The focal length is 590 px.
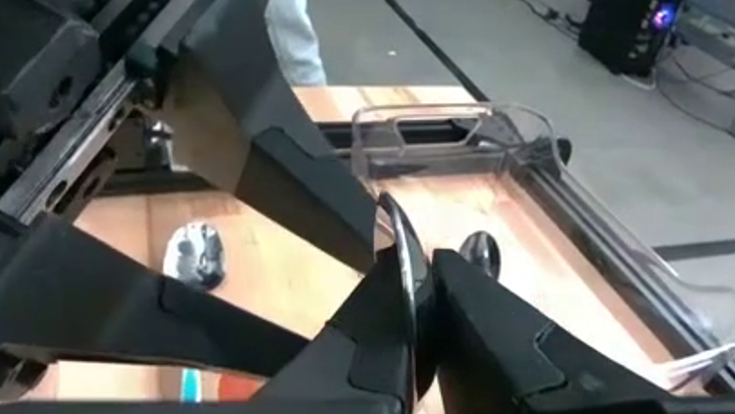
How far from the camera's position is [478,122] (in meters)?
0.62

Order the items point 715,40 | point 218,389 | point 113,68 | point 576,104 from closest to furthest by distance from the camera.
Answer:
point 113,68 < point 218,389 < point 576,104 < point 715,40

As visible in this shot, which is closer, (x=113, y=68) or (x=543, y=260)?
(x=113, y=68)

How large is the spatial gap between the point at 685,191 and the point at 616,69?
1172mm

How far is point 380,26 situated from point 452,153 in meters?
2.92

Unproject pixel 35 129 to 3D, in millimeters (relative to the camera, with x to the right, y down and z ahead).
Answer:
(-59, -14, 104)

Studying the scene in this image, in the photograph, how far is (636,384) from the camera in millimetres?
63

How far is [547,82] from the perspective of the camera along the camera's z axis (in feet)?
10.02

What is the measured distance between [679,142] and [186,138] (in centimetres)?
300.3

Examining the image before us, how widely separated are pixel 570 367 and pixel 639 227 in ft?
7.39

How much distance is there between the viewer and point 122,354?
103mm

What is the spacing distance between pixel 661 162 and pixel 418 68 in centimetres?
121.5

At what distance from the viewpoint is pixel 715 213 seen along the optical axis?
226.9cm

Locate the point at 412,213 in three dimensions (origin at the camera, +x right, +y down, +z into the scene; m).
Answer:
(0.040, 0.005, 0.518)

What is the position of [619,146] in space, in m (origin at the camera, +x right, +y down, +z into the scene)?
(1.131, -0.274, 2.610)

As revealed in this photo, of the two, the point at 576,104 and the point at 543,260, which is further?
the point at 576,104

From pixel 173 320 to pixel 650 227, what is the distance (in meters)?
2.27

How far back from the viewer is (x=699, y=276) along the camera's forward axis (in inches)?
76.24

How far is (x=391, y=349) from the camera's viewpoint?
6.9 cm

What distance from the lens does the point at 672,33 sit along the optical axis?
11.243 ft

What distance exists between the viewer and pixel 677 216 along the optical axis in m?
2.21

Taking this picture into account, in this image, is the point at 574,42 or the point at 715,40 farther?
the point at 574,42

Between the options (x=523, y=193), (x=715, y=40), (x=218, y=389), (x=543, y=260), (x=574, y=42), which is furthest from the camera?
(x=574, y=42)
